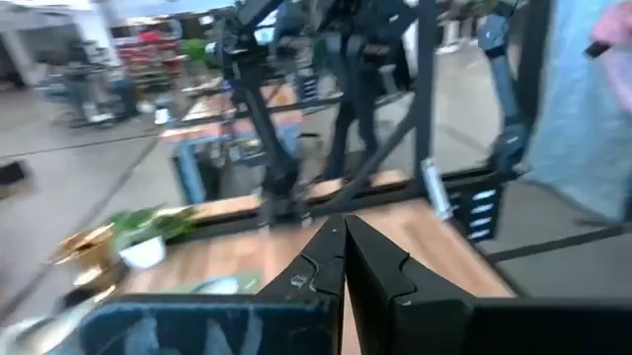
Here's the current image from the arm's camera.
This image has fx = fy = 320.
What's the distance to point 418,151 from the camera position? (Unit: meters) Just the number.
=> 0.786
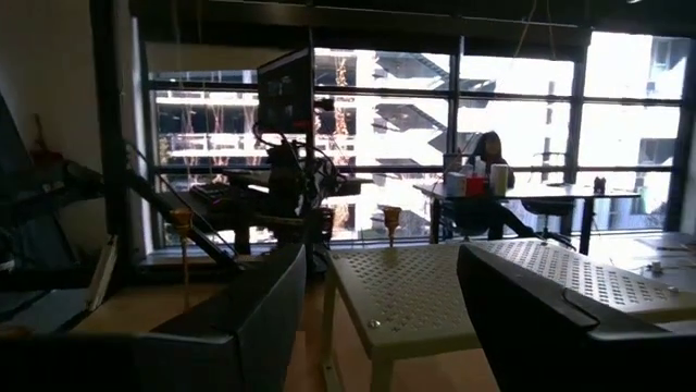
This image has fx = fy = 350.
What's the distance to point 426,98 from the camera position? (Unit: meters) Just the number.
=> 3.404
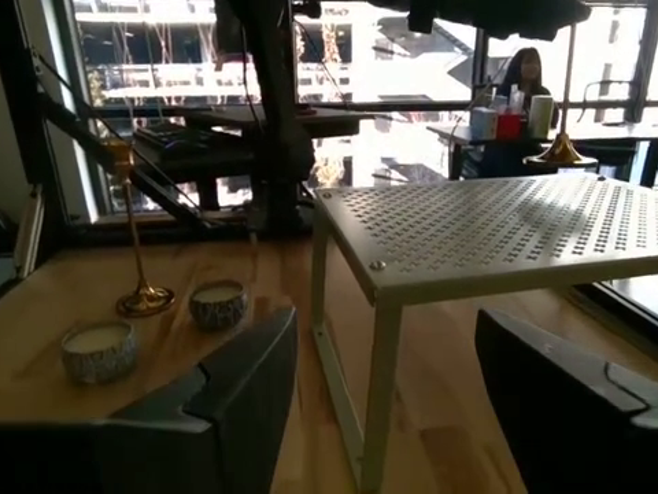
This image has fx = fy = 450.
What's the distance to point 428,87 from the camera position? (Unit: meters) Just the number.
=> 3.180
